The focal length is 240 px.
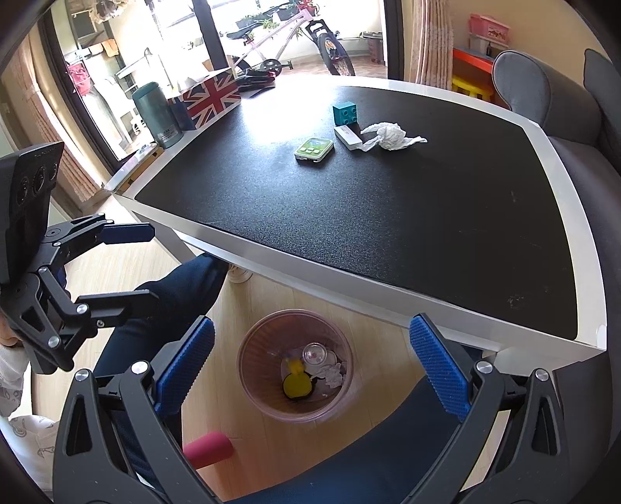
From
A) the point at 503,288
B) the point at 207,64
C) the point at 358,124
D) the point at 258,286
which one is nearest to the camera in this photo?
the point at 503,288

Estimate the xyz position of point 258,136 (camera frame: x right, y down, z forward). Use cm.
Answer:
(-8.5, -18.8, 35.3)

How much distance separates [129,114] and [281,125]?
2767 millimetres

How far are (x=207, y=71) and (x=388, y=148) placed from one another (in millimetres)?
504

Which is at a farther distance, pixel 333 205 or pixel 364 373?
pixel 364 373

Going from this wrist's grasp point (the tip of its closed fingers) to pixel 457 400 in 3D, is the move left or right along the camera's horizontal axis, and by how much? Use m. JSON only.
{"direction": "right", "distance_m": 0.051}

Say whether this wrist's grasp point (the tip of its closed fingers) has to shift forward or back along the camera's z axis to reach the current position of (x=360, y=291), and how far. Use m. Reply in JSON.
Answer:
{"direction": "forward", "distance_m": 0.075}

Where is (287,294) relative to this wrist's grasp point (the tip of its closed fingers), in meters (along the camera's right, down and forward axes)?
(-0.069, 0.091, 0.565)

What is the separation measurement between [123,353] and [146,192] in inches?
10.28

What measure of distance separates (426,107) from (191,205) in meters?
0.434

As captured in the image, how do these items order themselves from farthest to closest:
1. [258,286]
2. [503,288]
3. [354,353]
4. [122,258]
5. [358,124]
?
[122,258], [258,286], [354,353], [358,124], [503,288]

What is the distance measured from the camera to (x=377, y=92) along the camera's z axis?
0.409 meters

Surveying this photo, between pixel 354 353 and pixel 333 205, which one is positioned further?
pixel 354 353

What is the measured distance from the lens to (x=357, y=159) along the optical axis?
0.274 metres

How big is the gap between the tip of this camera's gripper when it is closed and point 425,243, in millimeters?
129

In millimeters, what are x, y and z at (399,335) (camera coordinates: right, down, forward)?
(237, 222, 574)

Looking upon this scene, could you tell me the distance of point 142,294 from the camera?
0.109 metres

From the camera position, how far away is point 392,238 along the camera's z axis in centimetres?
20.4

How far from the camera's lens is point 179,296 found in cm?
38.6

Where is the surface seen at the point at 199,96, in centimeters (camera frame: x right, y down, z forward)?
(-24.3, -34.0, 40.1)

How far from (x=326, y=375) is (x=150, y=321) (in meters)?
0.410

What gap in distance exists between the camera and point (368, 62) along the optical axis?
6.352 ft

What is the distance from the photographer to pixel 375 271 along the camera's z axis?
0.621 ft

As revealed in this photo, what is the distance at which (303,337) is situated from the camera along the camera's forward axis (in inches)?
21.73

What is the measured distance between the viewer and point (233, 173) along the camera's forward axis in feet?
0.988

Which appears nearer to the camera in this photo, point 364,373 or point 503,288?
point 503,288

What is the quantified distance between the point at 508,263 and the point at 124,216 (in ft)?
5.416
